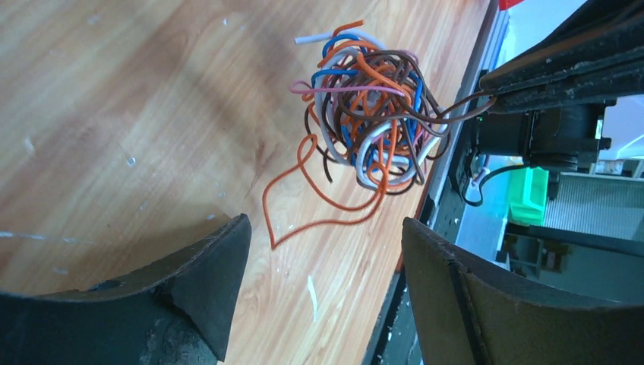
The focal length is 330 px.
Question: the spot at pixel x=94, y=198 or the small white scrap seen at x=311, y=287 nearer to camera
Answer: the spot at pixel x=94, y=198

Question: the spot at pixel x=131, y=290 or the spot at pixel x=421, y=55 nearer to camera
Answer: the spot at pixel x=131, y=290

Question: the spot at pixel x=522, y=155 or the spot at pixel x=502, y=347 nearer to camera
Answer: the spot at pixel x=502, y=347

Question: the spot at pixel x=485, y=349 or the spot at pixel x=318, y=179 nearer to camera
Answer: the spot at pixel x=485, y=349

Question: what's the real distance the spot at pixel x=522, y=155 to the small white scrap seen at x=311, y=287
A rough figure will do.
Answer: 35cm

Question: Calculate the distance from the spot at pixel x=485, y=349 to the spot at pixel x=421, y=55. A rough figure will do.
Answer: 29cm

